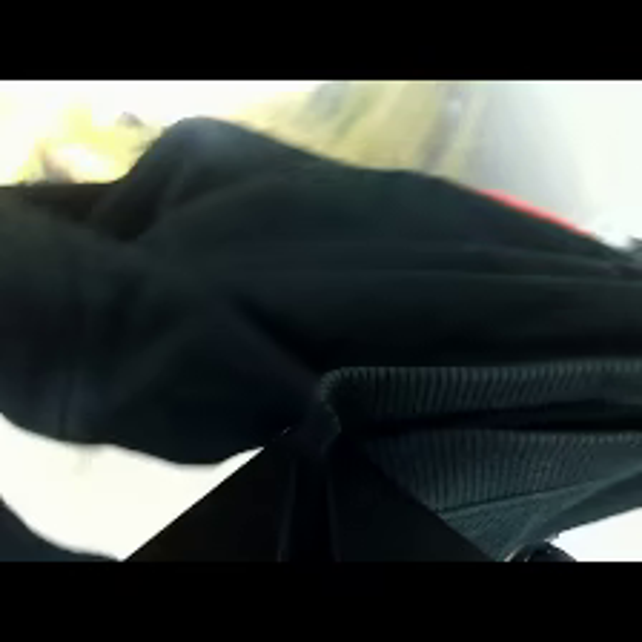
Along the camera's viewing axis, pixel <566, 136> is 27.0 inches out.
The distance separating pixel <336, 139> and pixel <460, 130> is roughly 5.9 inches.
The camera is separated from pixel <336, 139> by 17.7 inches.
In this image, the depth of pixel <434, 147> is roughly 20.9 inches.
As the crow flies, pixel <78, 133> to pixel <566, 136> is 20.8 inches.
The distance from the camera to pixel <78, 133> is 12.6 inches.
